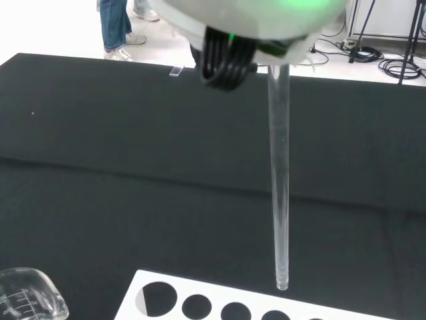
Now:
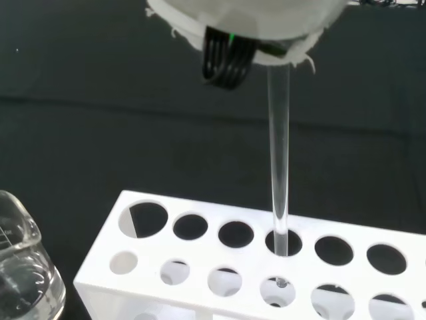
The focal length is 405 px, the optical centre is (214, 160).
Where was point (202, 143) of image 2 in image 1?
[203, 212]
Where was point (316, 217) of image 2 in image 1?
[306, 289]
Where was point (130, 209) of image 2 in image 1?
[143, 288]
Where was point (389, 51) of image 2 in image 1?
[371, 126]
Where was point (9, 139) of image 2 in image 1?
[26, 203]
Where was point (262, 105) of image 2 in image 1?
[257, 176]
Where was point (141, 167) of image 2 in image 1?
[147, 235]
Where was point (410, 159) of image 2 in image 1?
[389, 234]
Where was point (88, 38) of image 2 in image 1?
[98, 104]
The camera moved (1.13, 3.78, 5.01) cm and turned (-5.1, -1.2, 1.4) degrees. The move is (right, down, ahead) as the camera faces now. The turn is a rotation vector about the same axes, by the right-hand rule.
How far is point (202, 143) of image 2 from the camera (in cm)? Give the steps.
Same point in image 1: (203, 212)
Lens distortion: small
Corrected for the turn = (203, 212) rotated by (5.1, 1.2, -1.4) degrees = (212, 176)
Disparity in y = 176 - 143 = 33 px
Pixels from centre = 176 - 160 = 16 px
Depth = (focal length × move down - pixels from centre × move ahead) / disparity = (405 × 3.78 - 16 × 5.01) / 33 = (1530.9 - 80.16) / 33 = 1450.74 / 33 = 44.0 cm
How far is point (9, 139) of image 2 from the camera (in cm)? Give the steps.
Same point in image 1: (26, 203)
Lens distortion: small
Corrected for the turn = (26, 203) rotated by (5.1, 1.2, -1.4) degrees = (38, 171)
Disparity in y = 171 - 139 = 32 px
Pixels from centre = 171 - 160 = 11 px
Depth = (focal length × move down - pixels from centre × move ahead) / disparity = (405 × 3.78 - 11 × 5.01) / 32 = (1530.9 - 55.11) / 32 = 1475.79 / 32 = 46.1 cm
